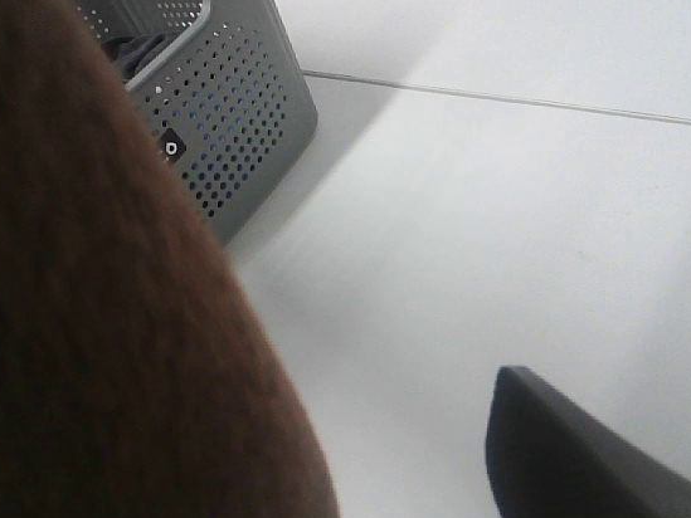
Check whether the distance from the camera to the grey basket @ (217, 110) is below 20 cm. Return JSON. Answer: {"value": false}
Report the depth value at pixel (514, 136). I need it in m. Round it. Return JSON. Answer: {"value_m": 0.41}
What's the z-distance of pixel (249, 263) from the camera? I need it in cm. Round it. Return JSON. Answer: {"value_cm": 41}
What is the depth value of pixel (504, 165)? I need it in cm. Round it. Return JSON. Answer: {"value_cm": 40}
